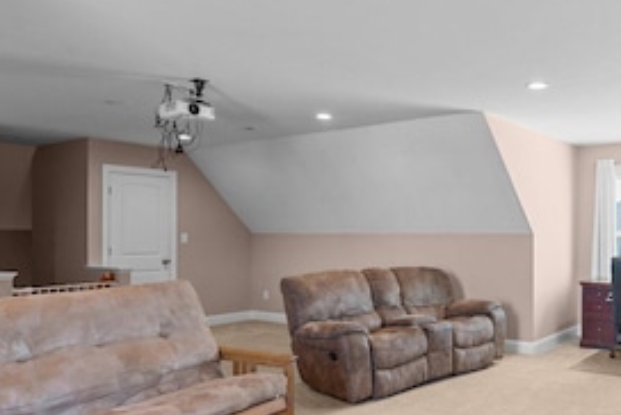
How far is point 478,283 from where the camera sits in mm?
6079

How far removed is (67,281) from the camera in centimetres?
784

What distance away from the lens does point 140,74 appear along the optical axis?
4635 millimetres

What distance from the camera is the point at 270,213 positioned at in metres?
8.36

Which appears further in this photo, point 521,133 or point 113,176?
point 113,176

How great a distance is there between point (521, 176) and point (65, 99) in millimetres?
4056

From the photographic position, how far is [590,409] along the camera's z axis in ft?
12.3

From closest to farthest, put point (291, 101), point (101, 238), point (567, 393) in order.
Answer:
point (567, 393), point (291, 101), point (101, 238)

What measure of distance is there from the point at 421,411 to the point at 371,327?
1225mm

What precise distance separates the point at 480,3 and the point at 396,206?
158 inches

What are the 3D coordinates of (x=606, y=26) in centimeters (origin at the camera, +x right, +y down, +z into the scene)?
(157, -97, 290)

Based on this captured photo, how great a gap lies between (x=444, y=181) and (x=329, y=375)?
8.15 feet

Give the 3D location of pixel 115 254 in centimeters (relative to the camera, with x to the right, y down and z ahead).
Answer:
(-215, 58, 771)

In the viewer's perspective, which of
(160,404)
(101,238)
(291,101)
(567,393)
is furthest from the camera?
(101,238)

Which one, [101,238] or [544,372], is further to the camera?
[101,238]

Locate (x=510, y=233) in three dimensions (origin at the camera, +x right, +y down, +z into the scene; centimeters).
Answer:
(210, 27, 582)

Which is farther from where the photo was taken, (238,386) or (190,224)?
(190,224)

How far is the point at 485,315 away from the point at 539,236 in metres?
1.12

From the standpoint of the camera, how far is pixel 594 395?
160 inches

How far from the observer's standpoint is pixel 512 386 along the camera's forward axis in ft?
14.6

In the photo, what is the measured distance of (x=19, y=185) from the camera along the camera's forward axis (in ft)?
27.7

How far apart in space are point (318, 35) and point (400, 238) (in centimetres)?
380

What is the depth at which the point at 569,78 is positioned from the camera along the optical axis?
12.7 feet
